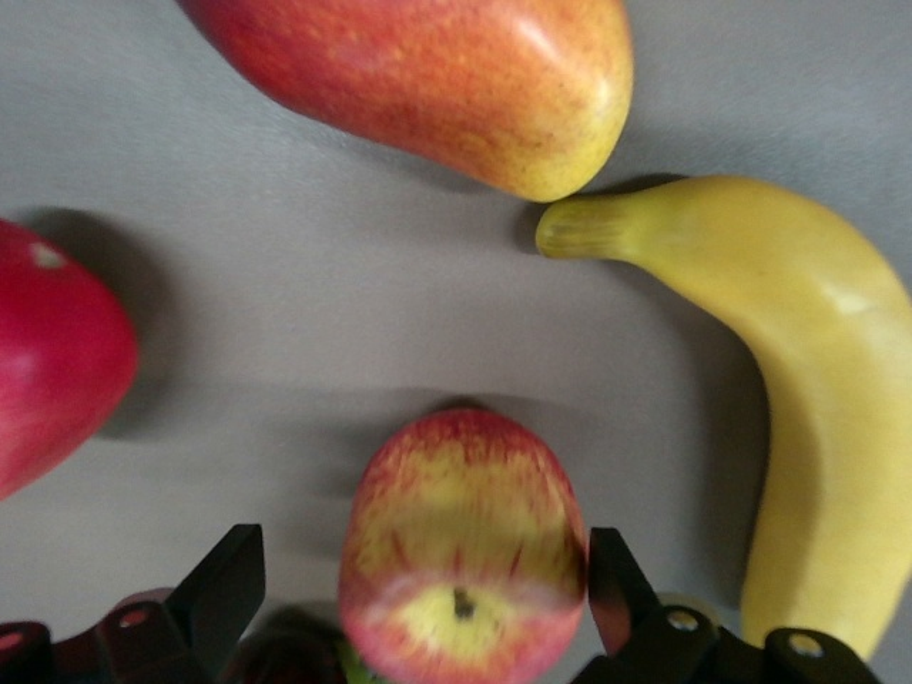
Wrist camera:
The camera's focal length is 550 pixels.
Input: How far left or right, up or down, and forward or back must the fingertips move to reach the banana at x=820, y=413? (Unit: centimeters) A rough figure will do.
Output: Looks like 11cm right, 5cm up and 1cm back.
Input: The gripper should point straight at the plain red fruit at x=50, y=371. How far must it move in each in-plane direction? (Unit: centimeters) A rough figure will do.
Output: About 9cm left and 6cm up.
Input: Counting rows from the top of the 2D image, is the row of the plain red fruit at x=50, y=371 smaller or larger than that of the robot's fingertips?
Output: The row number is smaller for the plain red fruit at x=50, y=371.
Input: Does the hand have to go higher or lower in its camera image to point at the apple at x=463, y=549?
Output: Looks like up.
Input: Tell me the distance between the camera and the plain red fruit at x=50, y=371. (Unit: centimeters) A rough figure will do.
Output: Looks like 13cm.
